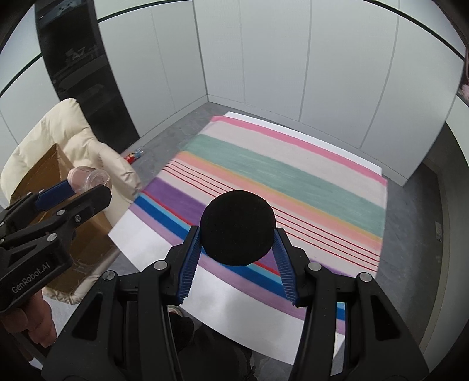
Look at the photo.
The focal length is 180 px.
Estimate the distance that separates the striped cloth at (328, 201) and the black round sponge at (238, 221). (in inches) 12.8 inches
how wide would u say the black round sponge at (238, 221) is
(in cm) 5.0 centimetres
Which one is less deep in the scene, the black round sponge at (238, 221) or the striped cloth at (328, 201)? the black round sponge
